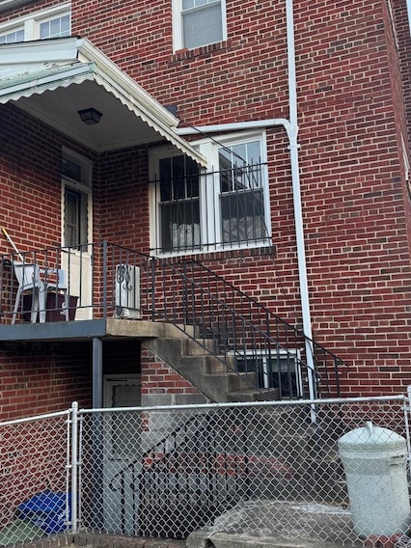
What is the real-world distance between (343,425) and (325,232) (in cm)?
231

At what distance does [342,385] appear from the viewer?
696 centimetres

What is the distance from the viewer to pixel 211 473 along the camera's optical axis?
5805mm

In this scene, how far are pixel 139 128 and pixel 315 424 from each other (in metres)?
4.48

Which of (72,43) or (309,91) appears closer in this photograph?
(72,43)

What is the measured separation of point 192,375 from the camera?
6323mm

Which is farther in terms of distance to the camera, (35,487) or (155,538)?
(35,487)

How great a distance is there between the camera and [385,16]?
24.4 ft

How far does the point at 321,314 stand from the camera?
7163mm

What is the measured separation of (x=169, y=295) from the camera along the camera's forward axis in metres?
8.01

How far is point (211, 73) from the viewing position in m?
8.32

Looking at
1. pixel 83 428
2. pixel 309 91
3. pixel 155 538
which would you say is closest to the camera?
pixel 155 538

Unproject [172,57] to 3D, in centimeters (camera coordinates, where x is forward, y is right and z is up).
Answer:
(864, -50, 327)

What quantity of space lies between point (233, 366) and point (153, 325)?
1.09 metres

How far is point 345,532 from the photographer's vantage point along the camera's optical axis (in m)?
4.81

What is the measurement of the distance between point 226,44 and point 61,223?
3475mm

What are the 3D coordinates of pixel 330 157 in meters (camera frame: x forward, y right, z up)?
(7.39, 1.58, 1.48)

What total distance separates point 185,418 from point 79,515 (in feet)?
4.77

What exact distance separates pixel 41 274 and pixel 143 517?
2.90 meters

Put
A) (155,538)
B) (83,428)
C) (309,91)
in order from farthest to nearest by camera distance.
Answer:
(309,91) > (83,428) > (155,538)

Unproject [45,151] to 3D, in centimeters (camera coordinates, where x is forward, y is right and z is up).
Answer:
(758, -211, 162)

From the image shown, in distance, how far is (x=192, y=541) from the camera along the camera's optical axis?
4906mm
